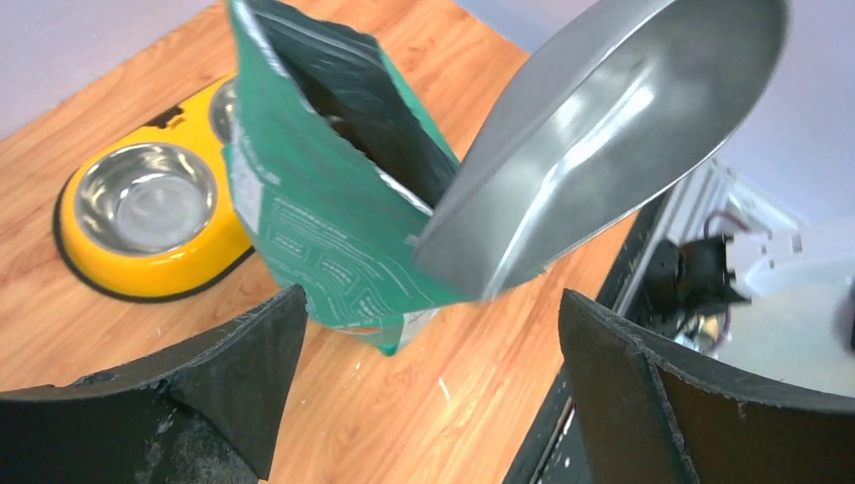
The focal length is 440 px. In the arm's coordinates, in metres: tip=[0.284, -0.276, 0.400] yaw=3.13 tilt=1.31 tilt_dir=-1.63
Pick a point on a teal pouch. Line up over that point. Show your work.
Teal pouch: at (343, 161)
Spot straight below the gripper: (365, 395)
Offset right in the picture ≈ -0.036 m
Offset up in the picture ≈ 0.067 m
Picture right, in the arm's axes = (cos(yaw), sin(yaw)) = (cos(3.13), sin(3.13)) = (-1.000, 0.012)
Picture up, in the arm's axes = (-sin(yaw), cos(yaw)) = (-0.012, -1.000)
Move = offset right × picture right + offset up × picture up = -0.036 × (-1.000, 0.012) + 0.067 × (-0.012, -1.000) = (0.035, -0.067) m
Goal = tip + move = (0.284, -0.276) + (0.035, -0.067) = (0.319, -0.343) m
Length of the move = √(0.035² + (-0.067)²) = 0.076 m
Lined up before the move (within 0.02 m)? 0.076 ≥ 0.02, so no
